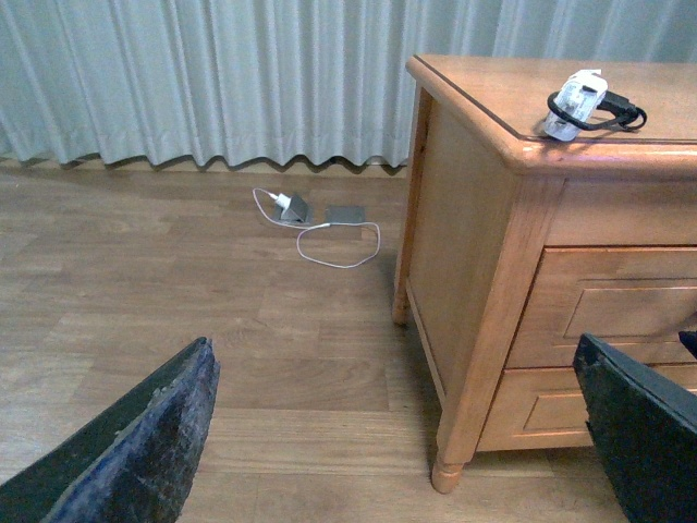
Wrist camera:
Report the depth difference of the spot at (437, 109) with respect to the spot at (607, 437). A rough figure will do. -> Approximately 49cm
Next, the distance between the spot at (444, 366) and the spot at (234, 449). A rough figure will do. -> Approximately 35cm
Measure the spot at (169, 281) to the spot at (88, 318), straight line. A rough figure will do. -> Approximately 18cm
